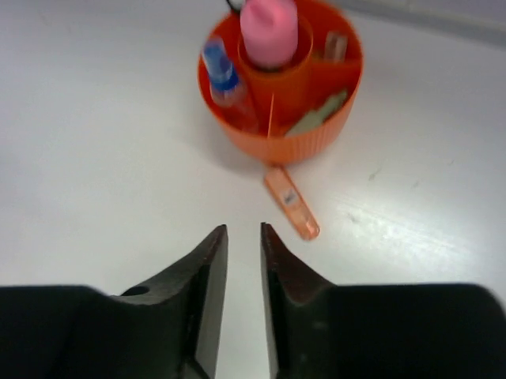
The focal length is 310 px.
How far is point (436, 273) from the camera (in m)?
0.304
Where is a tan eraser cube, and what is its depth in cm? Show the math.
Pixel: (336, 46)
Edge pixels: (325, 45), (345, 48)
Apparent span = sqrt((345 - 325)^2 + (48 - 45)^2) = 20 px
Physical span ≈ 1.9 cm
Distance from the camera = focal length * physical span / apparent span = 310 * 1.9 / 20 = 29.4 cm
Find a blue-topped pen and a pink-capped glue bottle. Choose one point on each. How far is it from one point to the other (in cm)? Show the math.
Blue-topped pen: pixel (217, 65), depth ≈ 22.9 cm
Pink-capped glue bottle: pixel (269, 31), depth ≈ 22.2 cm
Difference in the image plane ≈ 4.3 cm
Depth difference = 22.9 - 22.2 = 0.7 cm
Distance = sqrt(difference in the image plane^2 + depth difference^2) = sqrt(4.3^2 + 0.7^2) = 4.4 cm
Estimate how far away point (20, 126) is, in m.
0.427
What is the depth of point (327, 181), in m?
0.343
